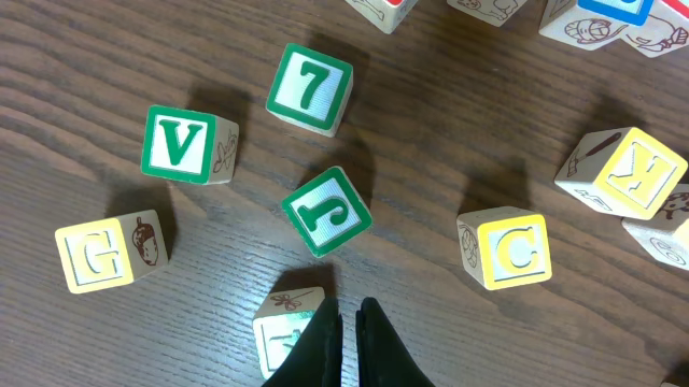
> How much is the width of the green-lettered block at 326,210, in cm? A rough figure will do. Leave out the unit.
3
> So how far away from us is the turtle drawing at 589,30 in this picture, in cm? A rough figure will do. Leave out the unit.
16
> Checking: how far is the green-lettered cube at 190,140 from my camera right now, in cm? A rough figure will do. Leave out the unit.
15
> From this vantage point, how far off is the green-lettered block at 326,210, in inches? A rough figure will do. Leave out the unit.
6
